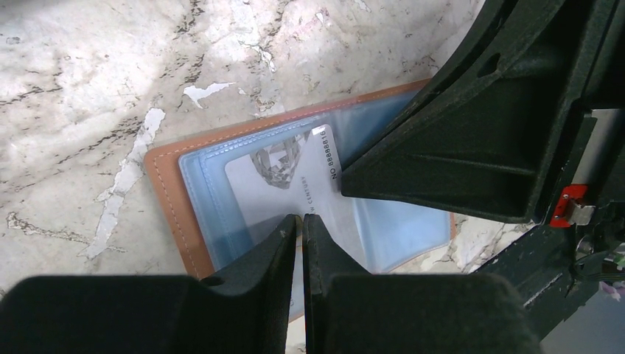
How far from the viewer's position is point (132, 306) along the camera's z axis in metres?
0.03

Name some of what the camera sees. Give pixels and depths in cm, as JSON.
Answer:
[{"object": "holder", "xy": [169, 199], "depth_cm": 13.0}, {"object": "silvery grey credit card", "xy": [265, 184], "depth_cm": 14.6}]

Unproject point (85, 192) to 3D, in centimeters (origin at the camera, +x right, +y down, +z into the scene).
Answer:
(-8.6, 0.4, 11.9)

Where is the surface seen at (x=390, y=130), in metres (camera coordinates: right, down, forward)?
(0.035, -0.023, 0.147)

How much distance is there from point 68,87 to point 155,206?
0.170 feet

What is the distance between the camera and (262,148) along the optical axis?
143 millimetres

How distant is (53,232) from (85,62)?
0.206ft

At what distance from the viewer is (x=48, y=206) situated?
11.4 cm

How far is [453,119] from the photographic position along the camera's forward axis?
0.12 meters

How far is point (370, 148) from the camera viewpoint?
152mm

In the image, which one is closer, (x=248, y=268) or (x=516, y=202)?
(x=248, y=268)

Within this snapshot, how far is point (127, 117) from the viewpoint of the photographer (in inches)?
4.74

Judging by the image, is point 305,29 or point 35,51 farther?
point 305,29

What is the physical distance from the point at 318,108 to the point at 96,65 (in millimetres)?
91

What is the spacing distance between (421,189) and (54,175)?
0.15 metres

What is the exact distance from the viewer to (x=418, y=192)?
5.76 inches

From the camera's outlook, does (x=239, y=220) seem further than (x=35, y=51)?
Yes

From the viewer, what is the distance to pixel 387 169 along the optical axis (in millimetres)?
143
